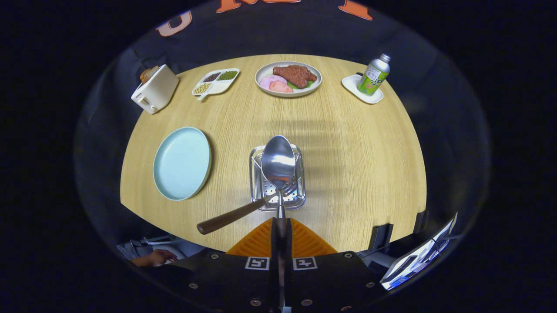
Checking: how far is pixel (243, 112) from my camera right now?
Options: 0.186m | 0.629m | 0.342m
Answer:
0.342m
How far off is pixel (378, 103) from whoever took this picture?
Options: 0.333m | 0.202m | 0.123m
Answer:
0.333m
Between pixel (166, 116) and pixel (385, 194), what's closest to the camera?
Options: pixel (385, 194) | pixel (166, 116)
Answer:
pixel (385, 194)
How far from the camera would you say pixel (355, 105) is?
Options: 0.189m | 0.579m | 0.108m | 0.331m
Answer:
0.331m
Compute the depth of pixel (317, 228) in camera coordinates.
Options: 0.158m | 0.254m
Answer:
0.254m
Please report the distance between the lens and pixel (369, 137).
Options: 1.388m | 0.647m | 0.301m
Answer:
0.301m
